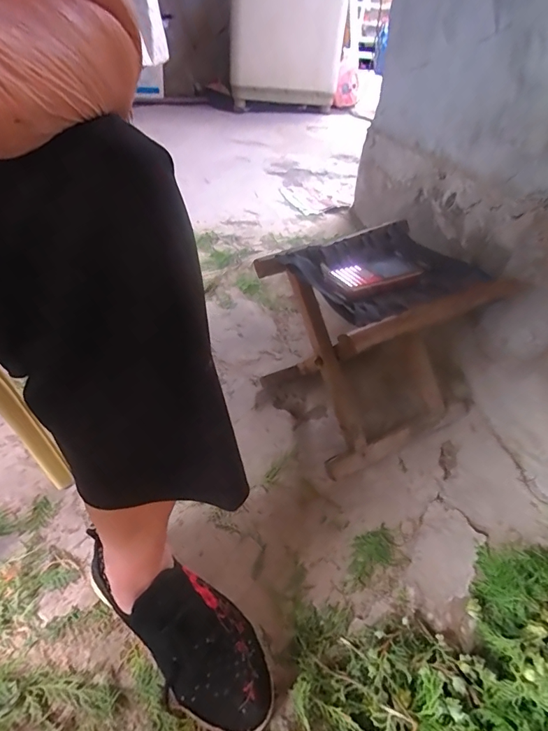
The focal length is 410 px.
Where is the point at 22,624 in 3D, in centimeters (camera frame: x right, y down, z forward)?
(-26.7, 27.5, 44.0)

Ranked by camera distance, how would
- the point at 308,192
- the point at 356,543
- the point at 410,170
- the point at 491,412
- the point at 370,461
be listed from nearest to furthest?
the point at 356,543, the point at 370,461, the point at 491,412, the point at 410,170, the point at 308,192

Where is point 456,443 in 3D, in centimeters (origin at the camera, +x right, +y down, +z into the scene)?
(28.5, 12.1, 64.4)

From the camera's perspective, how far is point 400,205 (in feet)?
3.496

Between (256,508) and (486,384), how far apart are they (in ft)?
1.476

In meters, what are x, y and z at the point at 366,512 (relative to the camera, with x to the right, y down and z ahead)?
(0.125, 0.199, 0.559)

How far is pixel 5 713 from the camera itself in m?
0.387

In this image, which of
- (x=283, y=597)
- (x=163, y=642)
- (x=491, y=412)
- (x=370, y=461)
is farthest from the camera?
(x=491, y=412)

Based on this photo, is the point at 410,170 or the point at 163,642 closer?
the point at 163,642

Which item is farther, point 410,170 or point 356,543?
point 410,170

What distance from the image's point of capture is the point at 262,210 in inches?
53.69

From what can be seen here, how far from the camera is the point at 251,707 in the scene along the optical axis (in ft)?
1.222

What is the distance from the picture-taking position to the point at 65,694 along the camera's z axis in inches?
15.88

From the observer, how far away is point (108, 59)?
0.697ft

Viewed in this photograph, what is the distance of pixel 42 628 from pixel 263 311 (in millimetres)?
646

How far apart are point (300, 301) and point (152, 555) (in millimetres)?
368

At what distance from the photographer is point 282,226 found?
4.219 feet

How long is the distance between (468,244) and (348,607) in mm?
700

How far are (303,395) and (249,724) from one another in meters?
0.443

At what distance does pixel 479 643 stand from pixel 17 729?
1.503 ft

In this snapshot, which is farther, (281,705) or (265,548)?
(265,548)

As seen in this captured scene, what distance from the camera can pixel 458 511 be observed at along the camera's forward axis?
0.559 meters

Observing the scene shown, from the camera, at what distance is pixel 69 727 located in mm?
384
